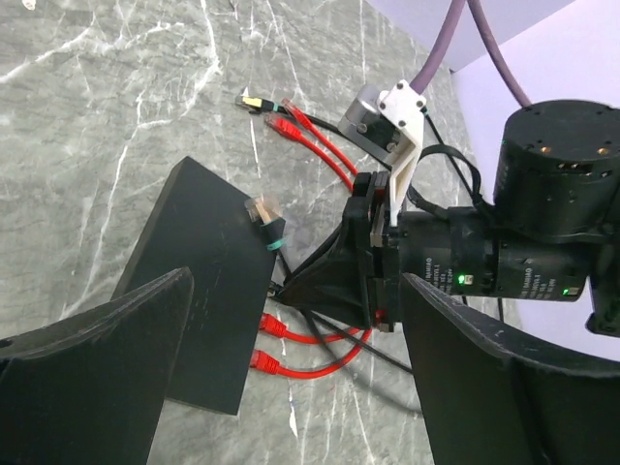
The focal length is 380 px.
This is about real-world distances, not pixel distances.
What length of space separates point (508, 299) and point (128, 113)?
2.304 ft

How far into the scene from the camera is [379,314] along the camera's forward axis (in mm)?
263

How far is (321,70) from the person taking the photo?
482 mm

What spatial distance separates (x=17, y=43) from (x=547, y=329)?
874 mm

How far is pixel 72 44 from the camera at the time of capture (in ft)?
0.88

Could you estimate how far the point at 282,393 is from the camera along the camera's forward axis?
0.31 meters

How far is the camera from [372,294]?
254mm

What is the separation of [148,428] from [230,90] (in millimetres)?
318

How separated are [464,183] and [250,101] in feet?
1.61

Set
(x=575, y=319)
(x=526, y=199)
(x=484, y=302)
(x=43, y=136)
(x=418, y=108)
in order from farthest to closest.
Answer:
(x=575, y=319) → (x=484, y=302) → (x=43, y=136) → (x=418, y=108) → (x=526, y=199)

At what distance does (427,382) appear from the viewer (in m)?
0.11

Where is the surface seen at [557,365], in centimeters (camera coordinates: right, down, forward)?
(4.0, 2.1, 6.1)

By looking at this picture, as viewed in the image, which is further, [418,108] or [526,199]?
[418,108]

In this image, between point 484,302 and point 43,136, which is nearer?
point 43,136

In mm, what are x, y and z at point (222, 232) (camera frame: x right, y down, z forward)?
(-64, -2, 281)

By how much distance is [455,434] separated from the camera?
91mm

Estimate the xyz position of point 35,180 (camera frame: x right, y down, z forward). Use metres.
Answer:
(-0.167, -0.033, 0.229)

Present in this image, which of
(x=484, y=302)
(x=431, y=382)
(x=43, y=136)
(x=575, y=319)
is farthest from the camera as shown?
(x=575, y=319)

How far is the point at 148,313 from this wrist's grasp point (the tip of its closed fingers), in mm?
56

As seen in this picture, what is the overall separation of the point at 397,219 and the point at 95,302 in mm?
195

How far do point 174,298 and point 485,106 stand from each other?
886mm

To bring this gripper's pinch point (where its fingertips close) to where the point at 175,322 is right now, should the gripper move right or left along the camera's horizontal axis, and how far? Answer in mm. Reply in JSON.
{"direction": "left", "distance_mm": 41}

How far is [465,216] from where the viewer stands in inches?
9.41

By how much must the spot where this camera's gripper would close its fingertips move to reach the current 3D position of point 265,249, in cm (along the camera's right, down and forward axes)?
(-2.8, -0.6, 15.7)

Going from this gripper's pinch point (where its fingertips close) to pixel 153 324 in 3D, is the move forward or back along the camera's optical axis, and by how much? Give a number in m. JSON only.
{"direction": "back", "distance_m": 0.034}

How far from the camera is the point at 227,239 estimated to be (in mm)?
282

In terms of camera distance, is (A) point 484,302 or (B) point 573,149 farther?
(A) point 484,302
